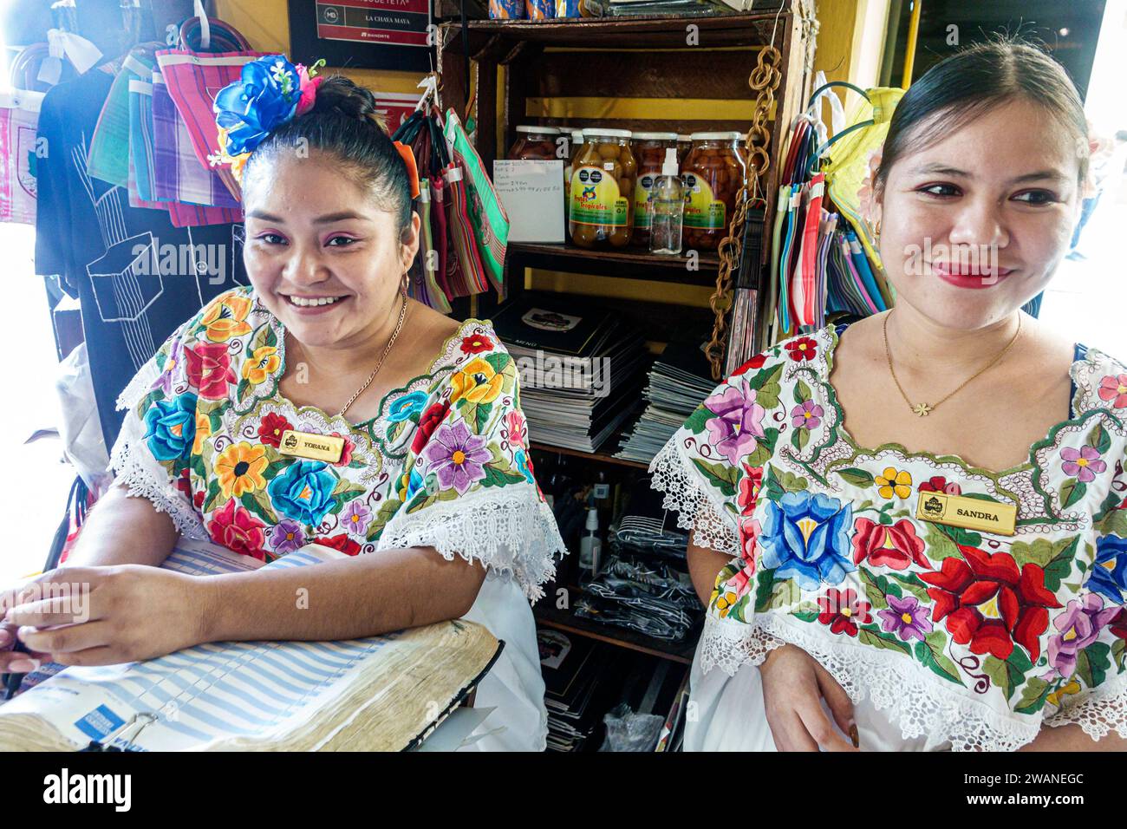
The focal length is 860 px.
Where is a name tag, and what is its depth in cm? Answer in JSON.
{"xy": [967, 512], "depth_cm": 69.9}
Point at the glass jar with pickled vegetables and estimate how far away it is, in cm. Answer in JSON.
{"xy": [603, 190], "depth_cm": 107.4}
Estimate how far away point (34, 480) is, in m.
1.38
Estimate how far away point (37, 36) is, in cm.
108.9
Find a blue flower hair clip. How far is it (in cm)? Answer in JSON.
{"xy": [260, 106], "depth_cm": 77.1}
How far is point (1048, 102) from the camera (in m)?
0.67
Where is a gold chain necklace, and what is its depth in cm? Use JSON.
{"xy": [928, 406], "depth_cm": 74.6}
